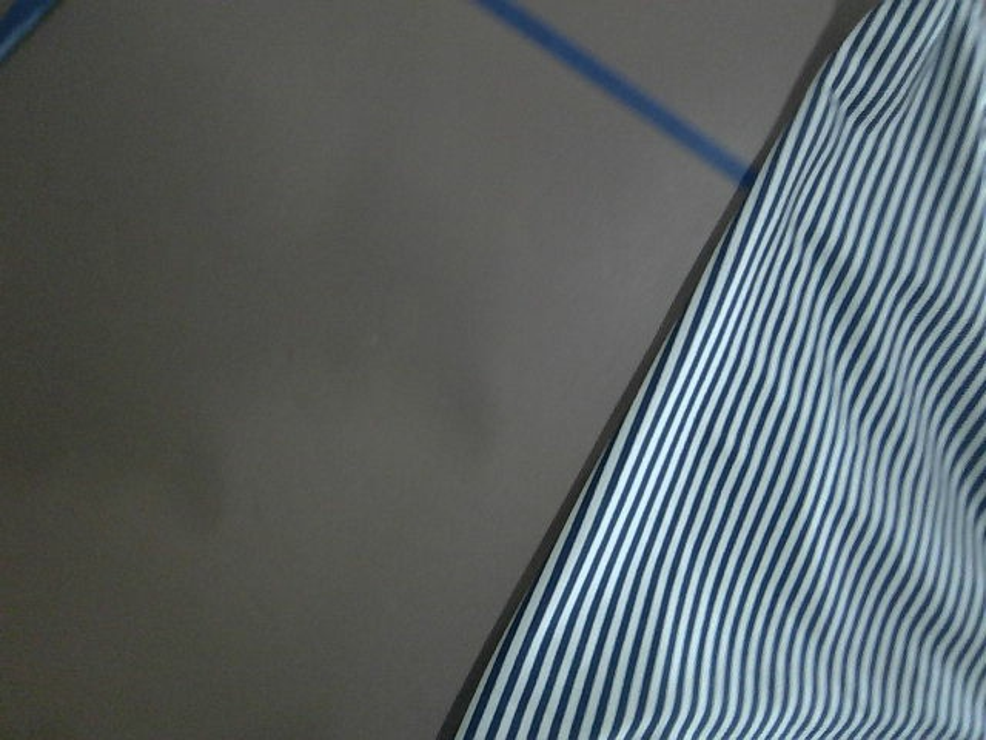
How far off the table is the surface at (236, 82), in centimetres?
0.0
